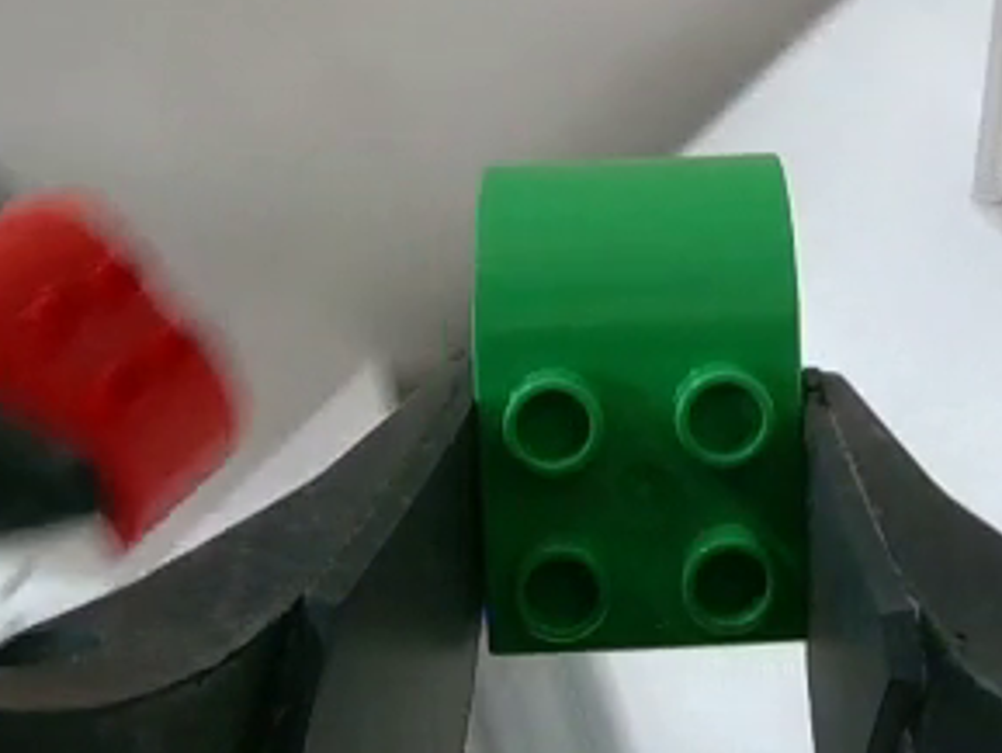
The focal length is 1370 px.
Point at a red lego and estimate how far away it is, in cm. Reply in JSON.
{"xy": [26, 307], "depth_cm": 23.2}
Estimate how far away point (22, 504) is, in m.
0.23
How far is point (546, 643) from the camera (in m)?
0.13
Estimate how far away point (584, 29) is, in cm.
75.9
